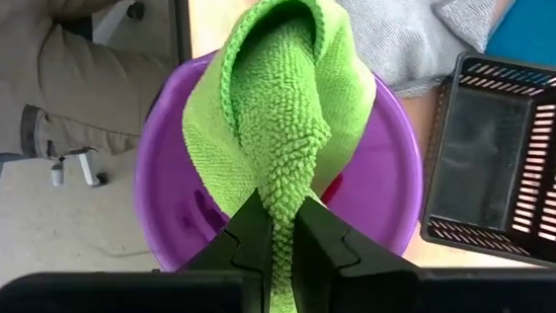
Prompt: quick depth q: does the grey cloth near x=420, y=9 need to go farther from the cam or closer to the cam to get to the green cloth near x=276, y=111?
Response: closer

Prompt: Pick the green cloth near x=276, y=111 as your reference: is the purple bucket near x=376, y=201 to the left or to the right in the frame?
Response: right

Prompt: The green cloth near x=276, y=111 doesn't move. Which way, right or left, does the grey cloth near x=420, y=9 need to travel in the image to reach it?
Response: left

